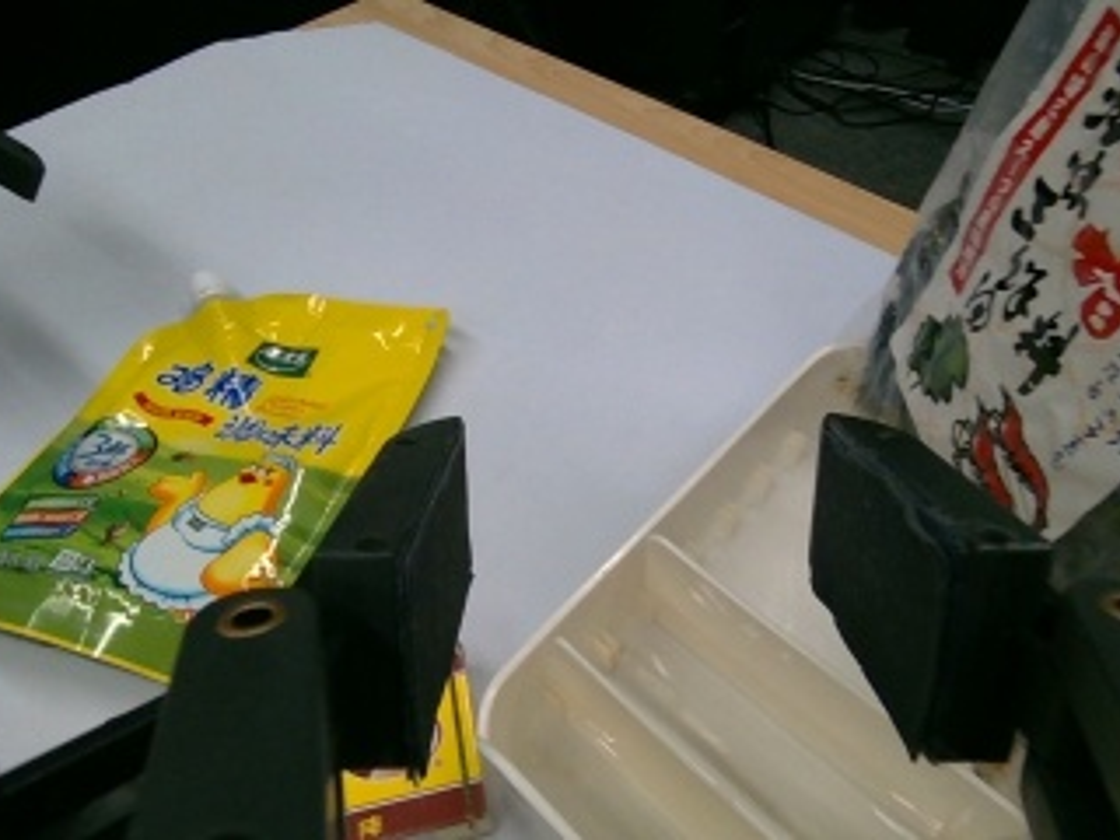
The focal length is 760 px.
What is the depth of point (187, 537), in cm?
29.3
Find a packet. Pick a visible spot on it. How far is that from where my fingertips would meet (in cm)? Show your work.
Where the fingertips would meet: at (636, 464), depth ≈ 11.2 cm
Packet: at (173, 505), depth ≈ 30.2 cm
Forward = object depth − fingertip depth = 30.2 − 11.2 = 19.0 cm
Right of the fingertips ≈ -16.9 cm
Down from the fingertips ≈ 2.8 cm
Distance = √(forward² + right² + down²) = √(19.0² + (-16.9)² + 2.8²) = 25.6 cm
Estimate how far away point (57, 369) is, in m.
0.380
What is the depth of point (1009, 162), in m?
0.210
